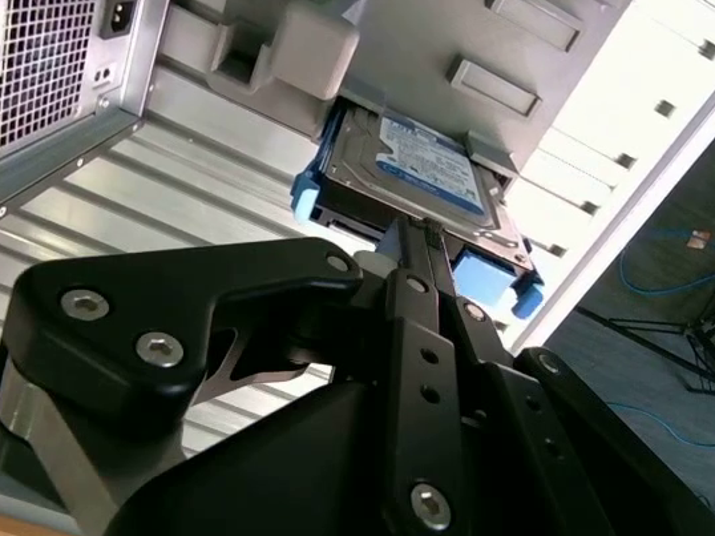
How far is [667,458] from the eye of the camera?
165.6cm

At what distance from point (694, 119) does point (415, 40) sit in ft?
0.636

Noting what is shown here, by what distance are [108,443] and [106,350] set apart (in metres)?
0.013

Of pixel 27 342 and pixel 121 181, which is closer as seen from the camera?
pixel 27 342

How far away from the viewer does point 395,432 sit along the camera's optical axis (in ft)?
0.238

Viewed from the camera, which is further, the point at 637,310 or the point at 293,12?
the point at 637,310

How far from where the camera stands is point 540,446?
81 mm

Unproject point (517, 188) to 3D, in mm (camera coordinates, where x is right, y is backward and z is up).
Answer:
(115, -375, 57)

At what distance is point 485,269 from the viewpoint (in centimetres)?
22.6

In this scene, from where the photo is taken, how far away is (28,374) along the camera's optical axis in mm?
75

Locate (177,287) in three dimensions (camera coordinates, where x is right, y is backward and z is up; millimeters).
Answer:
(-30, -88, -3)

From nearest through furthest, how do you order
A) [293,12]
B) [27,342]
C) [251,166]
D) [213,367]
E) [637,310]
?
1. [27,342]
2. [213,367]
3. [293,12]
4. [251,166]
5. [637,310]

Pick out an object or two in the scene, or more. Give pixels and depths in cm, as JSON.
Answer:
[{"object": "disk", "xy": [408, 165], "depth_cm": 26.4}, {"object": "stand", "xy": [310, 39], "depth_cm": 19.9}]

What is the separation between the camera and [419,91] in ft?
1.109

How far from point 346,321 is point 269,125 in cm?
28.1

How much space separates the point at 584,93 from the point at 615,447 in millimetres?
301

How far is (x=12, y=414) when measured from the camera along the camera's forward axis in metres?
0.081

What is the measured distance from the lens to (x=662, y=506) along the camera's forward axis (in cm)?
8.3
